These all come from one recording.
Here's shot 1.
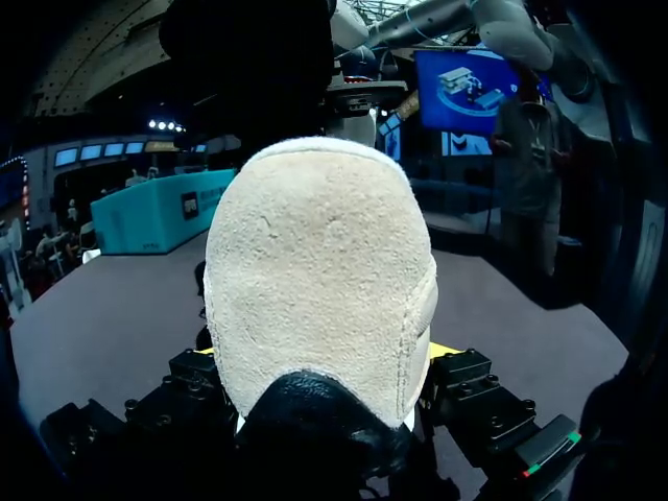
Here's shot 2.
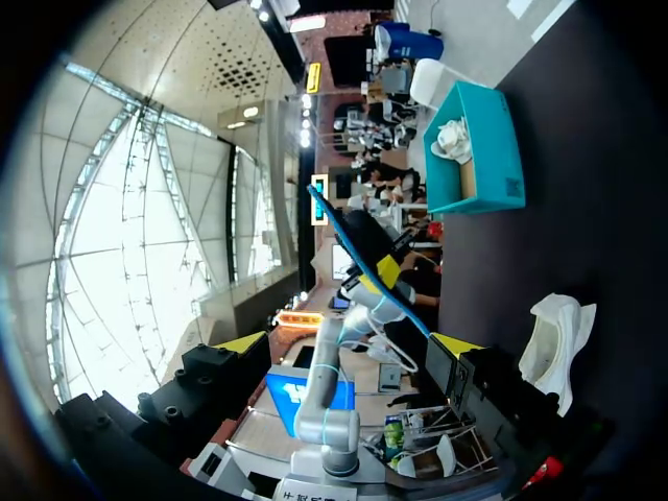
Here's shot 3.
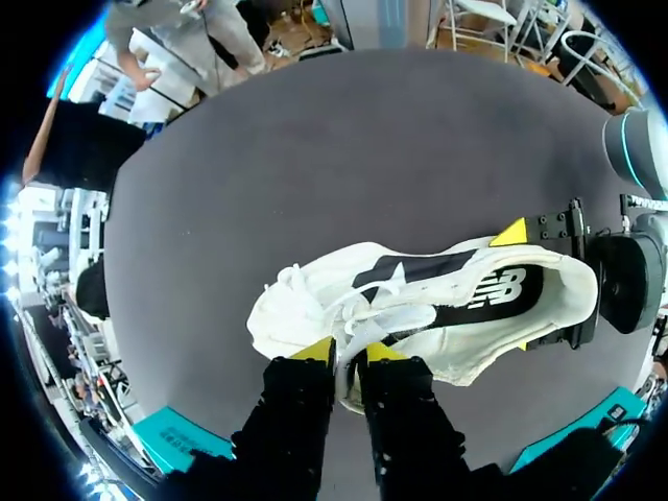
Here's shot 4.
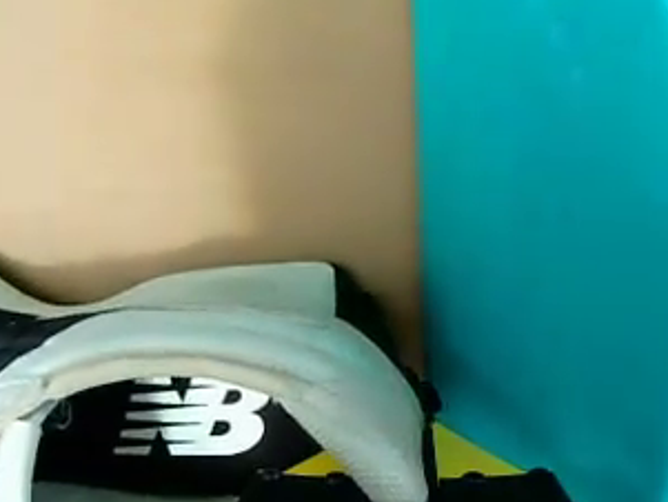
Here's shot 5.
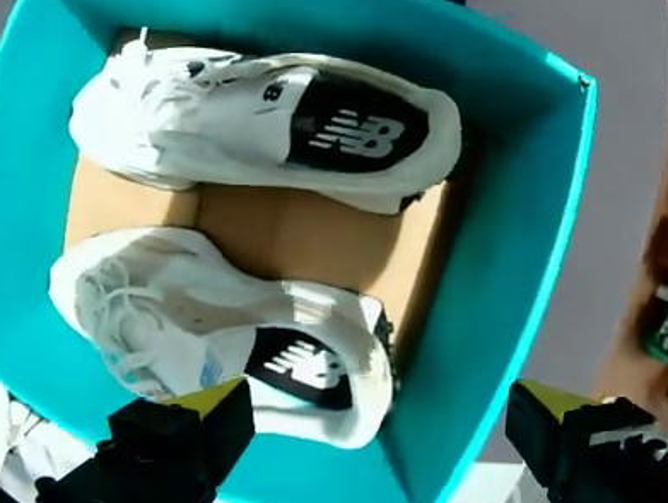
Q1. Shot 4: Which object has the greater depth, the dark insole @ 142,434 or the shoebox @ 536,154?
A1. The dark insole

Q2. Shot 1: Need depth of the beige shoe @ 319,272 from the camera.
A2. 49 millimetres

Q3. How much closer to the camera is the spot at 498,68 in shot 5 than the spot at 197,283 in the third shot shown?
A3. 92 millimetres

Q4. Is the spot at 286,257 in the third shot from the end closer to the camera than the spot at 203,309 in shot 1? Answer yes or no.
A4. No

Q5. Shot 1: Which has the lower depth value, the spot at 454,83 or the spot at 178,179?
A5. The spot at 178,179

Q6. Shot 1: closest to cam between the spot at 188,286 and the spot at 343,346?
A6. The spot at 343,346

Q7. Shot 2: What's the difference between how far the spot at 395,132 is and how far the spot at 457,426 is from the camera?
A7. 2817 millimetres

